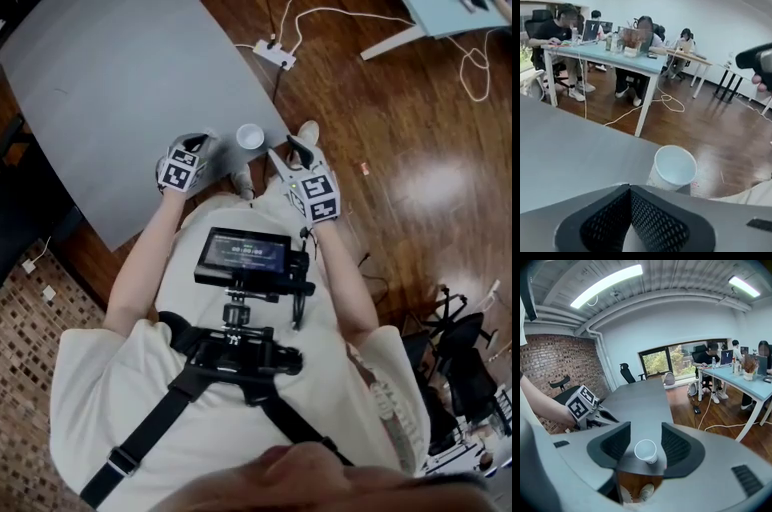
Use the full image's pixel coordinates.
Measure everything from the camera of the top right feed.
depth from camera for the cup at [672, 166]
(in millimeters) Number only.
245
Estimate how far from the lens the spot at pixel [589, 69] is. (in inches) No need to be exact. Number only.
97
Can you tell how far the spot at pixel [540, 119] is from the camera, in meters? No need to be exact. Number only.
0.30
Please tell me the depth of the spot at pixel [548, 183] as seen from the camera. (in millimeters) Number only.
199
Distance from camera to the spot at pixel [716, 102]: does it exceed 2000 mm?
Yes
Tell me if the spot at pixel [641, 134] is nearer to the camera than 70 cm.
No
